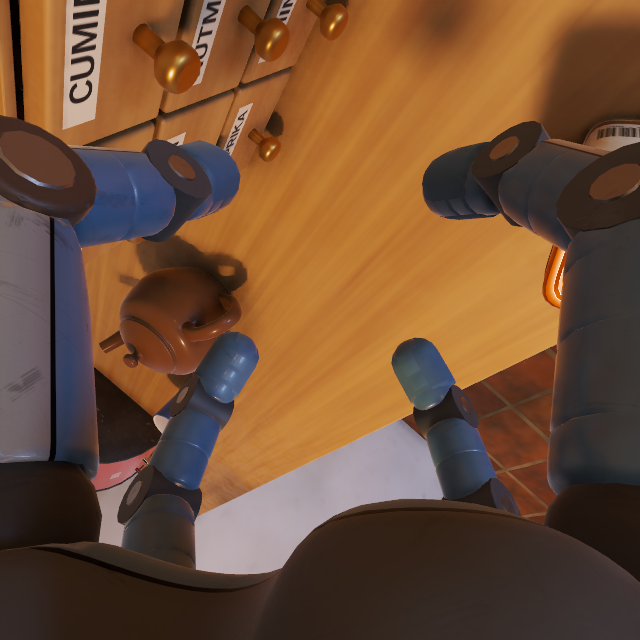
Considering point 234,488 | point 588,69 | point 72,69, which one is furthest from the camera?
point 234,488

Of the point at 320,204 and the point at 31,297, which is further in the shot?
the point at 320,204

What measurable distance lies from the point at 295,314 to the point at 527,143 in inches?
17.68

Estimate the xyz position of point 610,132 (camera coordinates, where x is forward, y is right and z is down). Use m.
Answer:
(0.262, 0.176, -0.113)

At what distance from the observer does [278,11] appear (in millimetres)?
273

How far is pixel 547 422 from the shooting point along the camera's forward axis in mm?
1598

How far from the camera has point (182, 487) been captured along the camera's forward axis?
16.0cm

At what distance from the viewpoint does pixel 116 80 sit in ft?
0.663

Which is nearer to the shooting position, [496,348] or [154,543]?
[154,543]

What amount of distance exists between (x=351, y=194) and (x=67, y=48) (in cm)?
27.1

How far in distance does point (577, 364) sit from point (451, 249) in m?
0.344

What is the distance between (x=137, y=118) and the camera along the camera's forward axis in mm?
236

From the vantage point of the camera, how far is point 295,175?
424 mm

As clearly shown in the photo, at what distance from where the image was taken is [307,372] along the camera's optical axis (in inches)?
24.01

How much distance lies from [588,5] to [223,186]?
0.874 feet

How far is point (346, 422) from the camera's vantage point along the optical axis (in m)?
0.637

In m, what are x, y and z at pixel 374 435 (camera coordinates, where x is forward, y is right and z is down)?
(1.886, 0.238, 0.504)

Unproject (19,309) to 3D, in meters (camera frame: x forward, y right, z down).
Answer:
(0.060, -0.042, -0.001)

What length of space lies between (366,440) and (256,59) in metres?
1.724

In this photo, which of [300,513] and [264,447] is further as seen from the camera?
[300,513]

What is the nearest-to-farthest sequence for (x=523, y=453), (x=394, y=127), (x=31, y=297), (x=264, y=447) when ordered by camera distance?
(x=31, y=297), (x=394, y=127), (x=264, y=447), (x=523, y=453)

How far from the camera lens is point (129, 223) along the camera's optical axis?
9.9 cm

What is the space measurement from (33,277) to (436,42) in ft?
1.073
